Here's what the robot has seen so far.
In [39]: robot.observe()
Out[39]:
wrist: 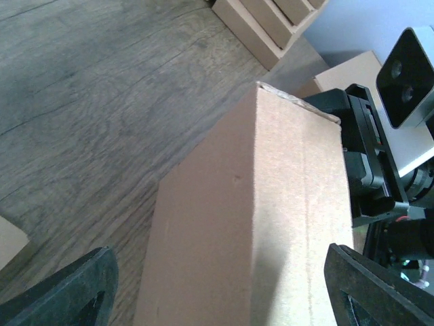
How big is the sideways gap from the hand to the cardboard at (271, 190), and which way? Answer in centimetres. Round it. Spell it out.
Two centimetres to the right.
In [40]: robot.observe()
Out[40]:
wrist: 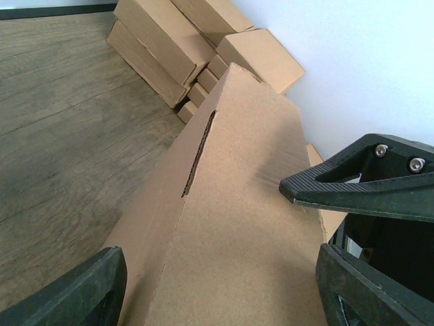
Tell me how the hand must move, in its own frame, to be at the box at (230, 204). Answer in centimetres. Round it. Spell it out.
Zero centimetres to the right / one centimetre up / two centimetres forward.
